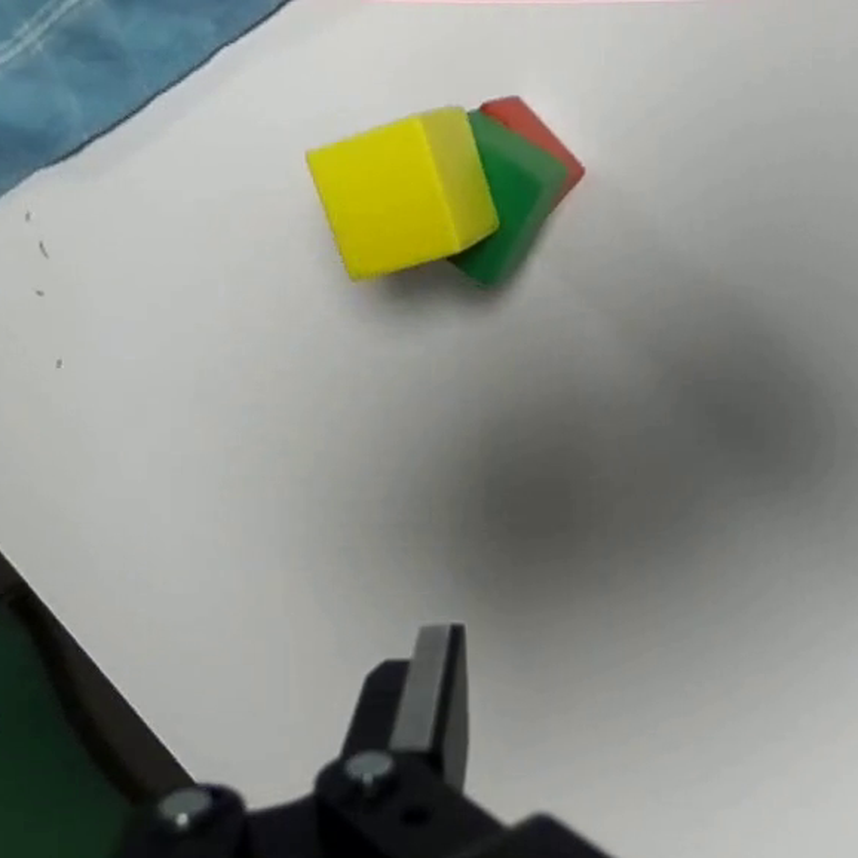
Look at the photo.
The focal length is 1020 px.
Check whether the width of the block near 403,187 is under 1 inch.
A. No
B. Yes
A
